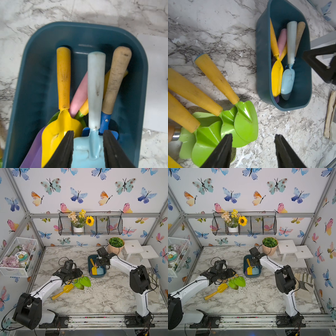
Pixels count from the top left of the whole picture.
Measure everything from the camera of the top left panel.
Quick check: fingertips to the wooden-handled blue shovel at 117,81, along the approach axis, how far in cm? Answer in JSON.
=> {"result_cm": 5.2}
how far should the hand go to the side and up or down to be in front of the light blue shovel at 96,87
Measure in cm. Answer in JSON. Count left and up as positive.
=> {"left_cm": -1.4, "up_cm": 2.7}
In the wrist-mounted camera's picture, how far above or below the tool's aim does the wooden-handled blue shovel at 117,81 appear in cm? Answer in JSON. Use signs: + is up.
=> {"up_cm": 3.3}
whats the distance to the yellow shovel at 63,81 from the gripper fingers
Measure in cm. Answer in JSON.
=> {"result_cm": 8.7}
